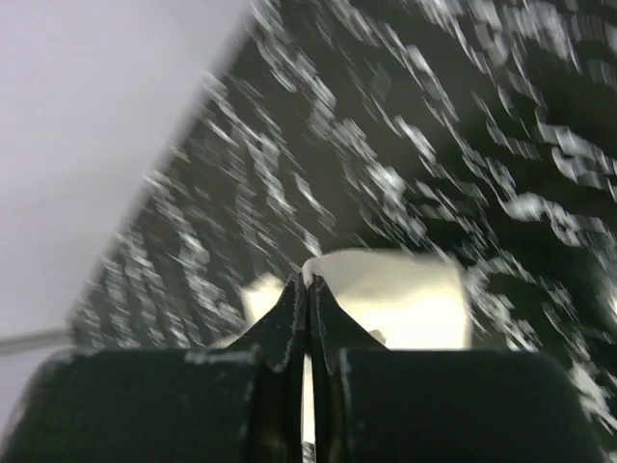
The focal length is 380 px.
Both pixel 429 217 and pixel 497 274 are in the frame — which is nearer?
pixel 497 274

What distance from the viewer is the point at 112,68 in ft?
1.704

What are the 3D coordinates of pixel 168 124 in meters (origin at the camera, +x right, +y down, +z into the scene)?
(-0.247, -0.190, 0.644)

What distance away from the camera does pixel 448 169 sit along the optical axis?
0.370 m

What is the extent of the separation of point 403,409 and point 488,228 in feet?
1.156

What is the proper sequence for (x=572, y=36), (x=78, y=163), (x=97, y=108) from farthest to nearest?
(x=78, y=163) → (x=97, y=108) → (x=572, y=36)

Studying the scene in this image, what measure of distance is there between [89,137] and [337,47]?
40.7cm

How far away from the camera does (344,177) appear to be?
1.453ft

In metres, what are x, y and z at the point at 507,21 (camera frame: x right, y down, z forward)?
(0.177, -0.194, 0.339)

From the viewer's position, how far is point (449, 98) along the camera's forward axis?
14.57 inches

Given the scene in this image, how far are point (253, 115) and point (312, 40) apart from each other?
130 mm

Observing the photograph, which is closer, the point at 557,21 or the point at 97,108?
the point at 557,21

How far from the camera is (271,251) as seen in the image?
1.679 feet

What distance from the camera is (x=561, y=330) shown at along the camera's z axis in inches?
12.23

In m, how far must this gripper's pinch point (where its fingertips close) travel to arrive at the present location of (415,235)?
0.264

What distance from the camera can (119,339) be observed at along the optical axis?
761 mm

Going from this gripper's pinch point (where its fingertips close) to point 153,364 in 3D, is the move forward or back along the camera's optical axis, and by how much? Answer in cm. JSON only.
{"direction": "back", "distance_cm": 11.6}

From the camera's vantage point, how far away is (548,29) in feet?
1.051

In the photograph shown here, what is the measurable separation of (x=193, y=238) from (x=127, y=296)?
0.793 feet

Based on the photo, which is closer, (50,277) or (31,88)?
(31,88)

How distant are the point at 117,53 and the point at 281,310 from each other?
0.545 meters

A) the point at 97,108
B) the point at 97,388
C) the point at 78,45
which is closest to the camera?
the point at 97,388

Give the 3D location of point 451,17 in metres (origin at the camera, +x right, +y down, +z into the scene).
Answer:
(0.138, -0.216, 0.370)

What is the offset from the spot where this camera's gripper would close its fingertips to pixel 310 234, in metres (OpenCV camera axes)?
(0.000, -0.020, 0.322)

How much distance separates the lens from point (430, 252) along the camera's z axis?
380 millimetres

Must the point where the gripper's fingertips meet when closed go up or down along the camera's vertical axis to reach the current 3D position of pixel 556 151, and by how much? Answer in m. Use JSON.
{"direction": "up", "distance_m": 0.090}

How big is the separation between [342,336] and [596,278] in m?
0.303
